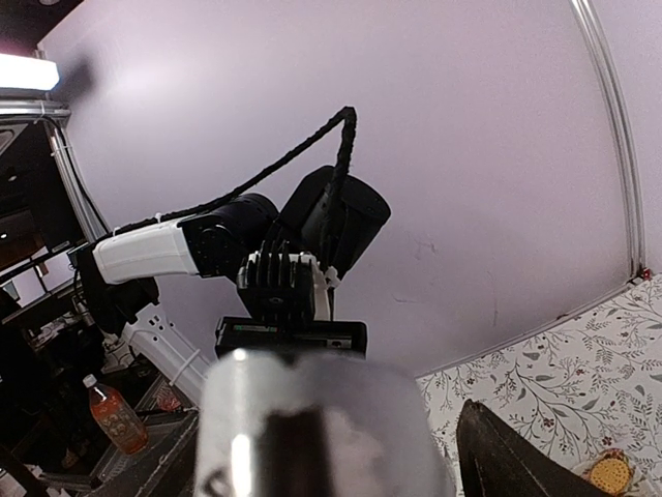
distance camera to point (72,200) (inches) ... 22.2
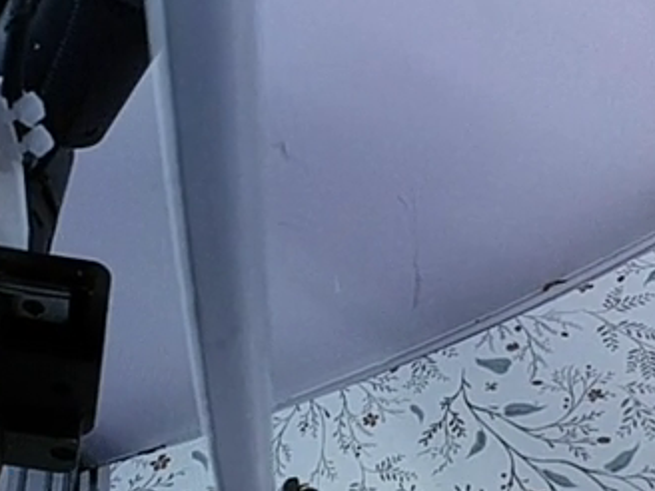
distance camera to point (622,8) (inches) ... 23.3
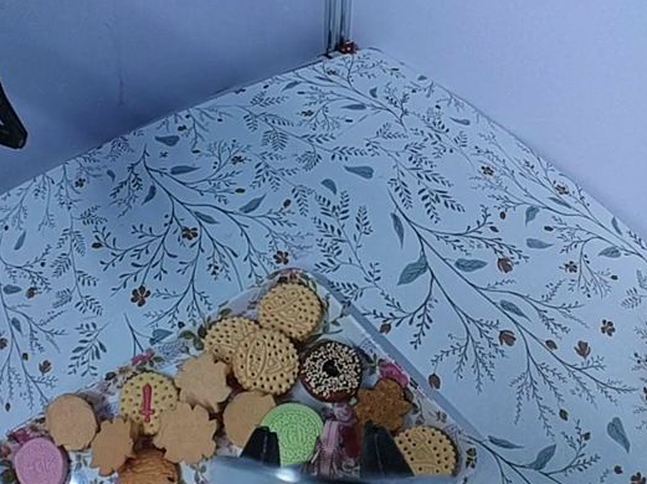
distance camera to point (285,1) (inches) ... 21.8
